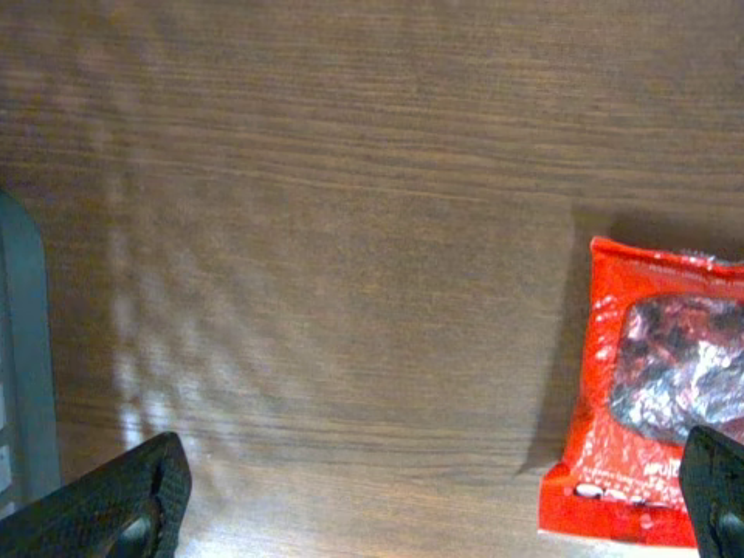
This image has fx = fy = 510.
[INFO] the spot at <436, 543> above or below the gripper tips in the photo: below
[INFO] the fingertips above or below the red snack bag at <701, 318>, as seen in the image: below
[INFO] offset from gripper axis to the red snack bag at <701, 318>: right: 0.13 metres, down: 0.05 metres
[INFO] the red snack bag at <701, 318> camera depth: 0.24 metres
